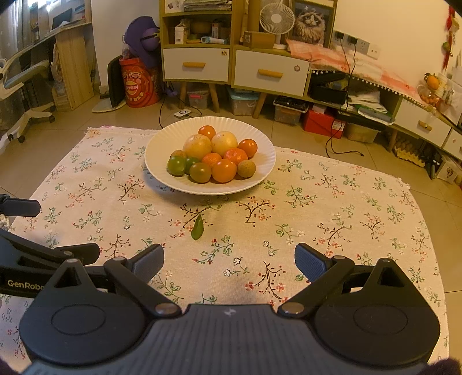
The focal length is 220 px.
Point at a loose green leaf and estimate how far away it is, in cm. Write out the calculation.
Pixel: (197, 229)
Edge pixels: (194, 239), (202, 217)
Size in pixels = sqrt((202 - 194)^2 + (239 - 217)^2) = 23 px
Real size: about 3.1 cm
Depth = focal length * real size / size in pixels = 220 * 3.1 / 23 = 29.7 cm
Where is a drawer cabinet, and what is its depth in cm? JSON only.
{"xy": [231, 66], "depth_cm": 92.8}
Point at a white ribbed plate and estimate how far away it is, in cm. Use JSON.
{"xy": [161, 144], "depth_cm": 35.2}
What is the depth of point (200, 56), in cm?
91.2
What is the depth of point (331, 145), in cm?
101.9
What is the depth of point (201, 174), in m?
0.299
